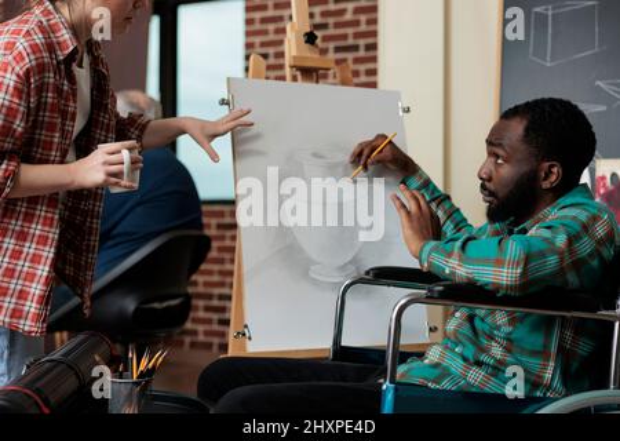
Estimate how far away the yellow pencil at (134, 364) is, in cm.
327.8
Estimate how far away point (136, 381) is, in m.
3.195
